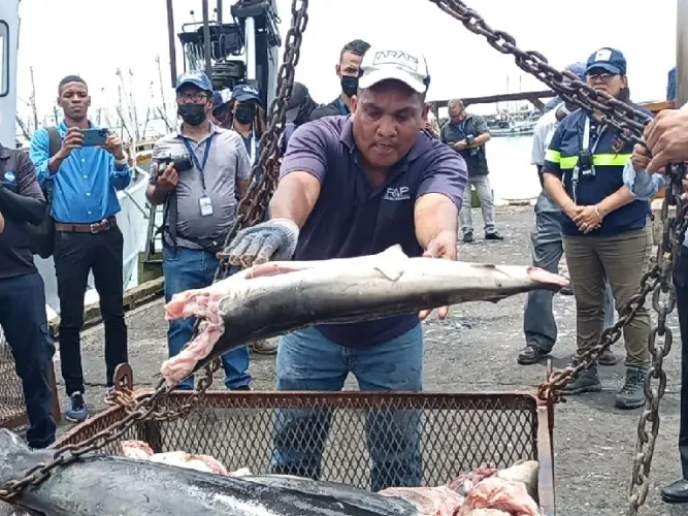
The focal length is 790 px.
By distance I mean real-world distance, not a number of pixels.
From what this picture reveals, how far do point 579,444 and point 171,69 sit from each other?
831cm

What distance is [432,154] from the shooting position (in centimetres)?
358

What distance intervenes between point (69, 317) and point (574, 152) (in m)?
3.79

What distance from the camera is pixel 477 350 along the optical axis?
286 inches

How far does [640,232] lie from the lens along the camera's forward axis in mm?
5571

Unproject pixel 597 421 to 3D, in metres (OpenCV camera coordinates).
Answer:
(1.69, 1.09, 5.31)

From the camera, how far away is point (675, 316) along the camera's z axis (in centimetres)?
783

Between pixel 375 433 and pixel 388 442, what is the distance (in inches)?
2.6

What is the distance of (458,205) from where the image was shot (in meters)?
3.37

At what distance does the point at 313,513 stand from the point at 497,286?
0.96 meters

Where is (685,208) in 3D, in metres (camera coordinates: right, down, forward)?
(1.01, -0.15, 2.38)

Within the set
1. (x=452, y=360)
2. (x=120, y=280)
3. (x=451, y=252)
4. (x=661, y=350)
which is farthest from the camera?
(x=452, y=360)

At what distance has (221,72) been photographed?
9561 millimetres

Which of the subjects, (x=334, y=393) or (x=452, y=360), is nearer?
(x=334, y=393)

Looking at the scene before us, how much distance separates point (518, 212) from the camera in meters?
16.2

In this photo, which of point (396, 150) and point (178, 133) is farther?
point (178, 133)

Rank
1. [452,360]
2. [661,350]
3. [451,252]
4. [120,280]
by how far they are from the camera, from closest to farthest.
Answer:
[661,350] < [451,252] < [120,280] < [452,360]

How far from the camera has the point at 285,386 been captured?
3.68 metres

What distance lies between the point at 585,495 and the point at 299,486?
86.2 inches

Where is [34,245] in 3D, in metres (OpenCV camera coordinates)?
(-1.98, -0.08, 5.02)

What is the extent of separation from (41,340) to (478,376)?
3.41 meters

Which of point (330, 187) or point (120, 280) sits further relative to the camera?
point (120, 280)

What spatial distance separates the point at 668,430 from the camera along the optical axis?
5.17 m
